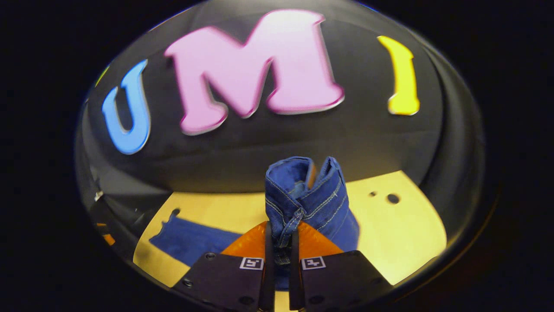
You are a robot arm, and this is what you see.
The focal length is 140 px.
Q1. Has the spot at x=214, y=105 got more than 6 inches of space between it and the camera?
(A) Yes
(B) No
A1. A

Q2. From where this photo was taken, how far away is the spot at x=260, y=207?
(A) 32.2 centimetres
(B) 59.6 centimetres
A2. A

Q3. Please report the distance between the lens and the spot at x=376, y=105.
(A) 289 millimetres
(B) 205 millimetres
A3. B

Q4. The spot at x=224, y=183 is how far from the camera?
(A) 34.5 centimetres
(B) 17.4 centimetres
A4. A

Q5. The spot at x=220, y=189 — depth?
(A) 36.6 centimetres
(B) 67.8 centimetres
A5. A

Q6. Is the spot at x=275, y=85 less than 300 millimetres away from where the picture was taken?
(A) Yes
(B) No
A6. A

